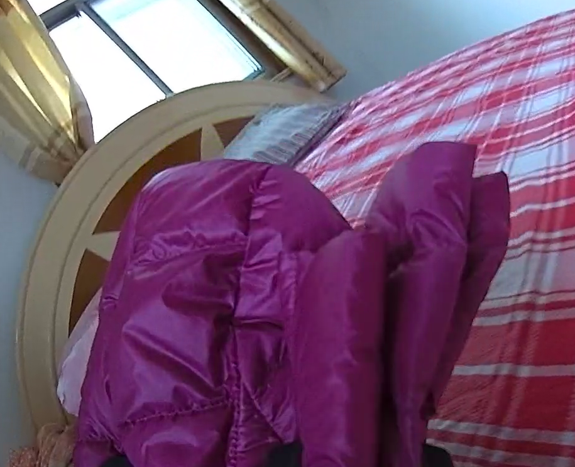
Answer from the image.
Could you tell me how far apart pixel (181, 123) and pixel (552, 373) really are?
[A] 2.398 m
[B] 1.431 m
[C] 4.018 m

[B] 1.431 m

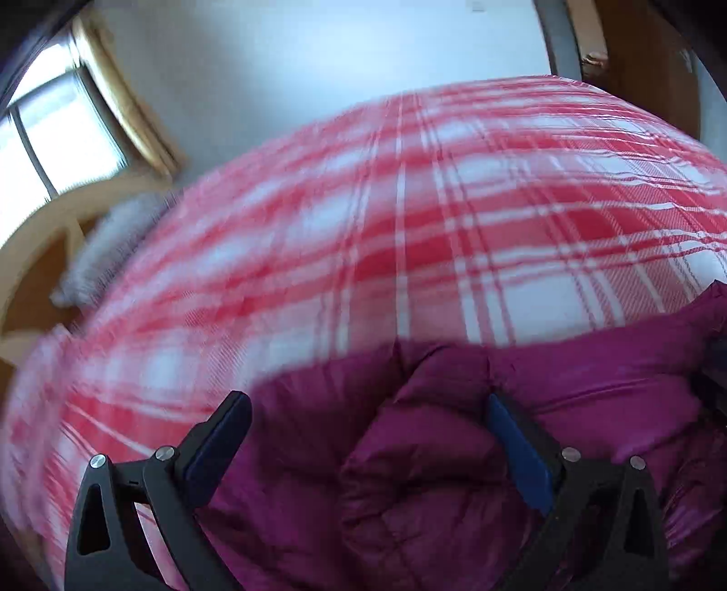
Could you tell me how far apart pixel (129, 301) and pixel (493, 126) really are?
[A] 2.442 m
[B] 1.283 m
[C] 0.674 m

[C] 0.674 m

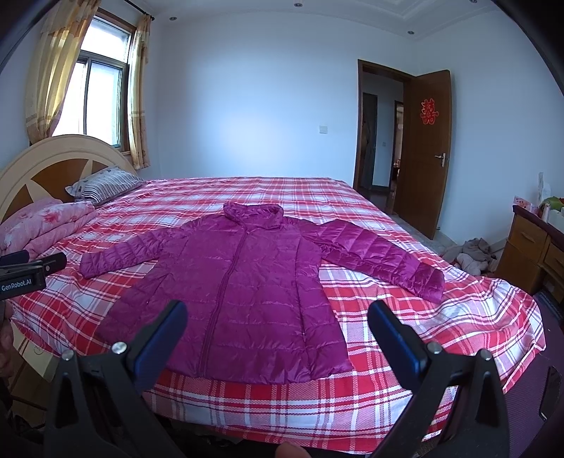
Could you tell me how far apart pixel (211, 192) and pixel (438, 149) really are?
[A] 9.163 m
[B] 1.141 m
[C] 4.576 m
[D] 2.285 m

[D] 2.285 m

